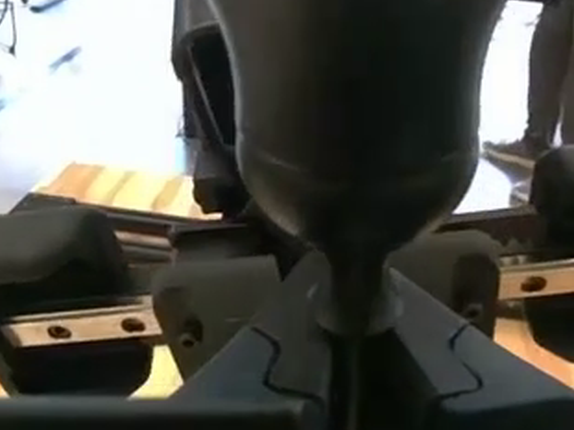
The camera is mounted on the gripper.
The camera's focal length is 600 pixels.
Give the depth of the spot at pixel x=414, y=346 relative to the camera.
about 7.0 cm

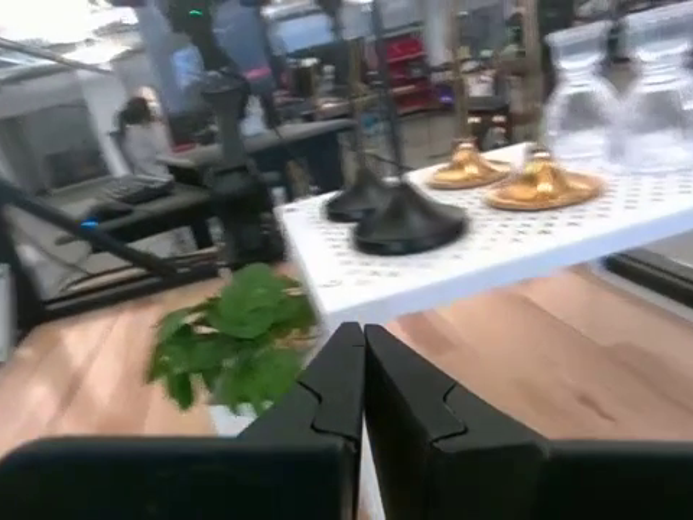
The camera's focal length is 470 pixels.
Give the depth of the spot at pixel x=628, y=470 relative to the camera.
about 3.6 cm

